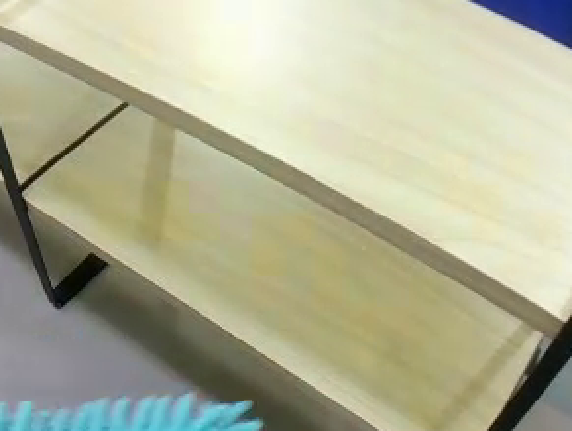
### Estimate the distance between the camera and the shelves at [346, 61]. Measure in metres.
around 0.380 m

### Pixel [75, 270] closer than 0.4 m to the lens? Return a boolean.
false

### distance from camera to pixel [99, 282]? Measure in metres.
around 0.690 m

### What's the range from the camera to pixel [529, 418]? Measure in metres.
around 0.619 m

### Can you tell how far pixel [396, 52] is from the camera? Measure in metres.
around 0.389 m

